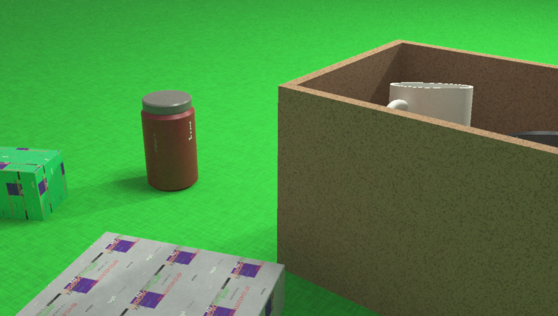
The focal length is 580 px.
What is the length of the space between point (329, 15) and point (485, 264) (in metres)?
1.647

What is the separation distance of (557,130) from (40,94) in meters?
1.011

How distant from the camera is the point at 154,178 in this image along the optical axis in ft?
2.743

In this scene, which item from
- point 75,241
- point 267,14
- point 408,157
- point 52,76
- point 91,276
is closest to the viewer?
point 408,157

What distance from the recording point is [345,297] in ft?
2.055

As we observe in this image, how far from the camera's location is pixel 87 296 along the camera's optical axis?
544mm

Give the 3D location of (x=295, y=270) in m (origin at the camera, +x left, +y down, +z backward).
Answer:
(-0.019, 0.128, -0.661)

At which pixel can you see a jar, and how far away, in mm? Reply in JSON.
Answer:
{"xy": [170, 140], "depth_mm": 806}

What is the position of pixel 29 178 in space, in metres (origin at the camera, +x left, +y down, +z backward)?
(0.319, 0.026, -0.743)

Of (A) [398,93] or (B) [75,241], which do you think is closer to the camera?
(A) [398,93]

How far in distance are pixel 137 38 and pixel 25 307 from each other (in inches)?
50.86

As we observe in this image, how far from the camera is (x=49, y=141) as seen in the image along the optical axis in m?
1.009

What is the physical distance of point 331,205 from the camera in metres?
0.596

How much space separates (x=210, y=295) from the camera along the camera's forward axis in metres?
0.546

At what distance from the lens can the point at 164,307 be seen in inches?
20.86

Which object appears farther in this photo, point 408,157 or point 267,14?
point 267,14

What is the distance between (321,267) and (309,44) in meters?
1.117

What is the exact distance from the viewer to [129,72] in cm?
139.6
